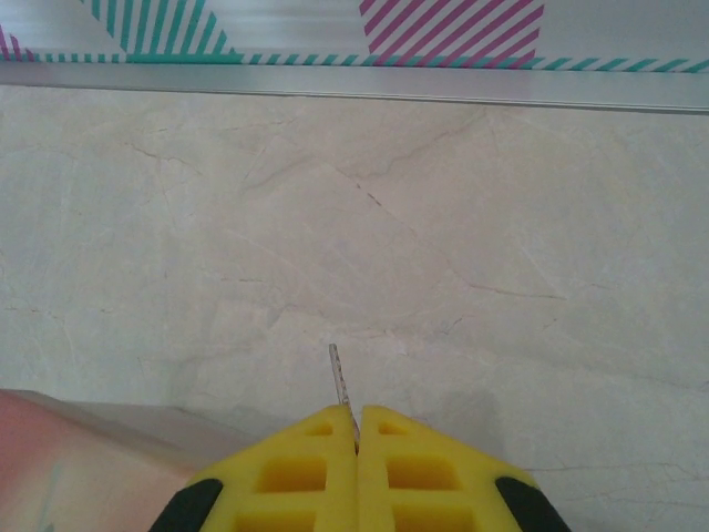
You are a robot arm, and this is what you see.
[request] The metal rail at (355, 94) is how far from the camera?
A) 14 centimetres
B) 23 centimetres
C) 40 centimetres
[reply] B)
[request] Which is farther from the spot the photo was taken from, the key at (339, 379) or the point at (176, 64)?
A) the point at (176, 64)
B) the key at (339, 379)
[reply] A)
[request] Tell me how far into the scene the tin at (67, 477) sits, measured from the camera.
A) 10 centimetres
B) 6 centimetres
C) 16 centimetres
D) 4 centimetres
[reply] A)
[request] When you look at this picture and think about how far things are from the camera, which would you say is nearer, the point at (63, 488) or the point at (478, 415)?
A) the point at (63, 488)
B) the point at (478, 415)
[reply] A)
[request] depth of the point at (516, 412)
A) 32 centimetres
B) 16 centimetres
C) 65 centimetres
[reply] B)
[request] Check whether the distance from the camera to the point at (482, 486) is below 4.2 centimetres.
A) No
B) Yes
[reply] A)
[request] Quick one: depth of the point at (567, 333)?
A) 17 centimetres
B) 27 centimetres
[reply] A)
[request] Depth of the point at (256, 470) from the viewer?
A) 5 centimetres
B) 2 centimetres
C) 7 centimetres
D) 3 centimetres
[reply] C)
